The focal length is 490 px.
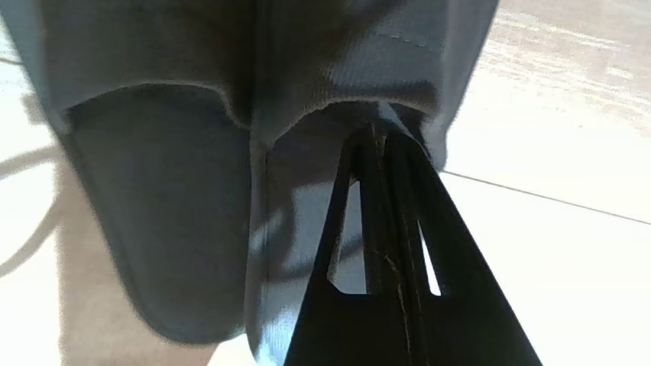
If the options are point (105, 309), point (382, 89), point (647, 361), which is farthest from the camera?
point (647, 361)

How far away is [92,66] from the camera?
0.17 m

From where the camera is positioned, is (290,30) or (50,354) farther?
(50,354)

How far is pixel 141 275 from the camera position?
231mm

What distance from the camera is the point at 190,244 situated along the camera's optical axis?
227 millimetres

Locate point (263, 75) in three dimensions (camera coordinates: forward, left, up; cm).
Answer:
(18.6, 2.3, 4.1)

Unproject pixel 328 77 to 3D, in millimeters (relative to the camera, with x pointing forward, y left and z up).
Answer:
(149, -1, 32)

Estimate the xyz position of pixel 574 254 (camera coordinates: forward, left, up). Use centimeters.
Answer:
(27.8, -14.2, -4.1)

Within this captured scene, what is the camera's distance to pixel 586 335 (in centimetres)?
29.7

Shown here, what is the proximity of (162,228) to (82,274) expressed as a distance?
0.161 feet

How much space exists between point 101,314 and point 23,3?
0.14m

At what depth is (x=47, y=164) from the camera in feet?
0.72

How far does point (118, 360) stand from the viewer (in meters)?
0.25

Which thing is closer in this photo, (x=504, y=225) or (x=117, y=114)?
(x=117, y=114)

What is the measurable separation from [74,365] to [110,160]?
11.1cm

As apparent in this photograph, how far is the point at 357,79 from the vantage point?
0.489ft

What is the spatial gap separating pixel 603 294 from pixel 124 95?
0.28 m

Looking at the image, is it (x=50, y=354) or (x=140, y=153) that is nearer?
(x=140, y=153)

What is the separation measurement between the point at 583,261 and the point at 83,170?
26.6cm

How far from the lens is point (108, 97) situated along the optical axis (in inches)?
7.80

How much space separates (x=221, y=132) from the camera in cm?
21.3

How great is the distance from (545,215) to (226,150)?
0.573 feet

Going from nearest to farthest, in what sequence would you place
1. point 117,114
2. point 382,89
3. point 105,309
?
point 382,89
point 117,114
point 105,309
